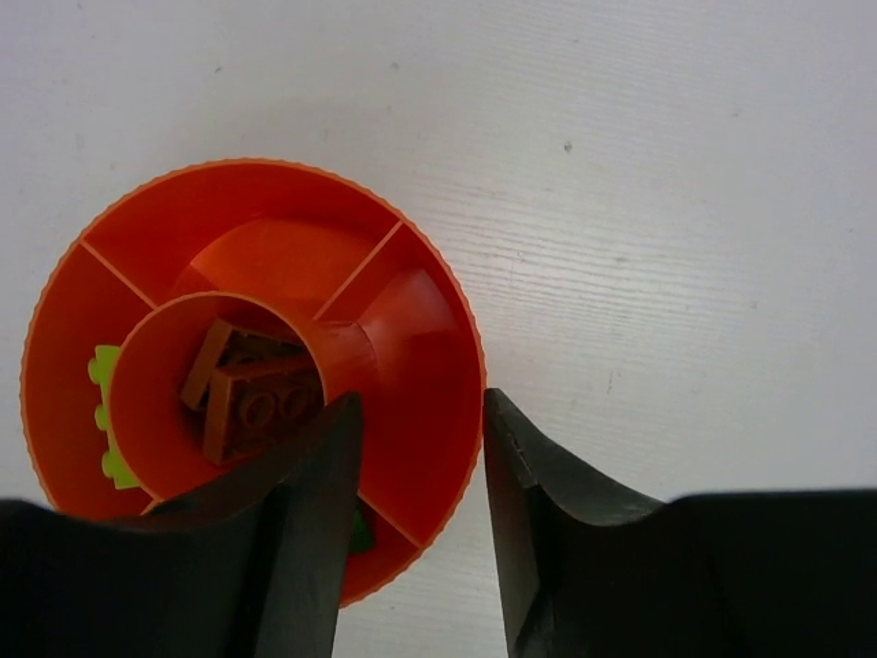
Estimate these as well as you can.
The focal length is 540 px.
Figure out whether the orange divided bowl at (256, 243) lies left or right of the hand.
Left, that's it.
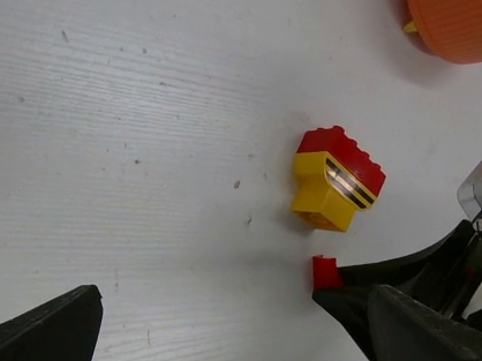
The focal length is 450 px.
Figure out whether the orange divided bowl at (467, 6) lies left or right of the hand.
Right, that's it.
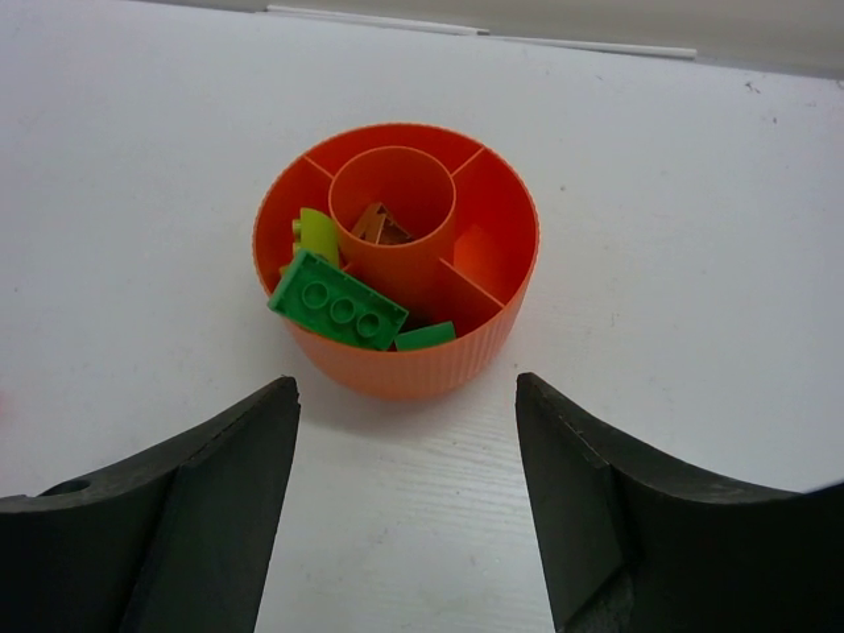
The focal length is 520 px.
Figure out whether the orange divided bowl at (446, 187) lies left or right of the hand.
Right, that's it.
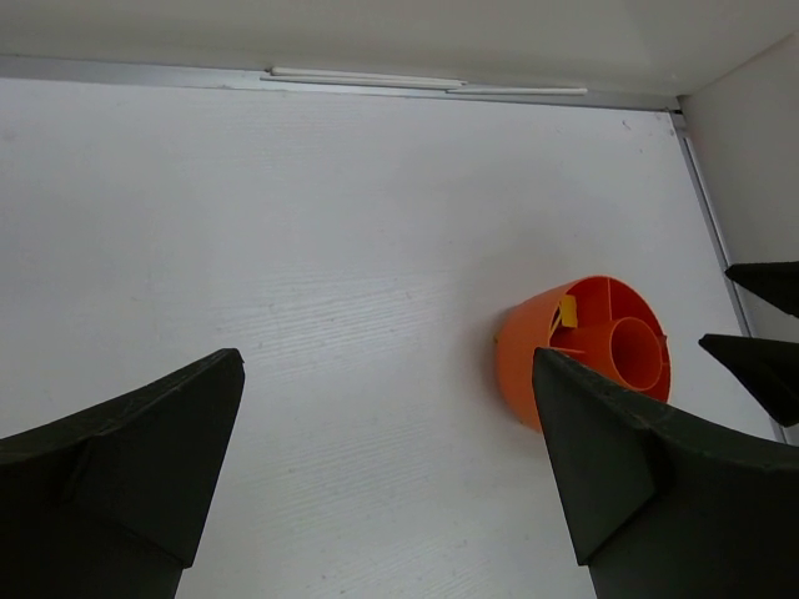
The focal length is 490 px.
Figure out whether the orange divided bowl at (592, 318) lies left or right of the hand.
Right, that's it.
